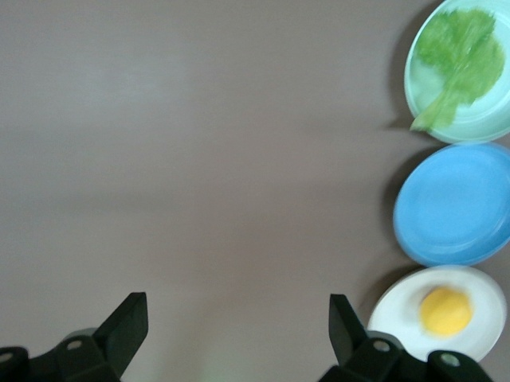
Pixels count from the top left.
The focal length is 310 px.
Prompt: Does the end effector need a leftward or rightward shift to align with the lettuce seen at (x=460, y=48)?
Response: right

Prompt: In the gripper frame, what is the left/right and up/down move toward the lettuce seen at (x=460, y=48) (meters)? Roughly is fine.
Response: right 0.27, then up 0.23

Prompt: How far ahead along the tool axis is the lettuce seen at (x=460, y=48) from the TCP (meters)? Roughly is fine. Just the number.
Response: 0.25

